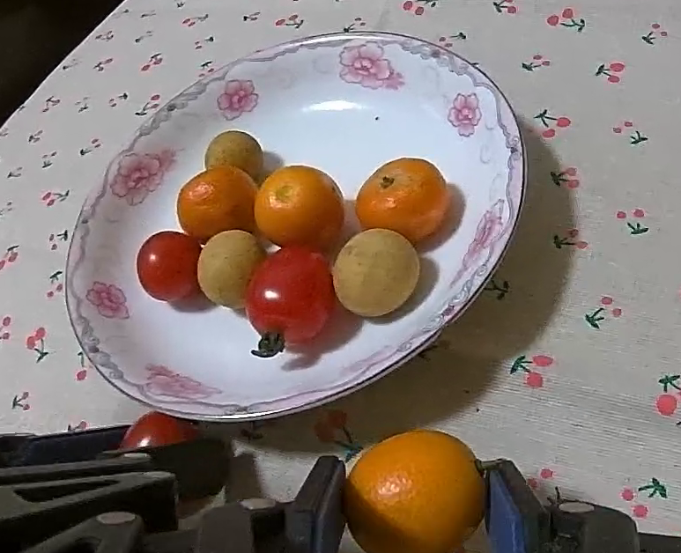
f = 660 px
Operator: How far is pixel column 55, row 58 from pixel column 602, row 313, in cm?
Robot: 48.6
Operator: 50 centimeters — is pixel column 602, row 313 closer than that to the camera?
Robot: Yes.
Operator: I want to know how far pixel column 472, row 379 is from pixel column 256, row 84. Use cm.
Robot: 17.6
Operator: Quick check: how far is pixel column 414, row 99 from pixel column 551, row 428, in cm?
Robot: 15.1
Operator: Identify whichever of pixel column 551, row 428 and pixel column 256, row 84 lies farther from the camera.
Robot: pixel column 256, row 84
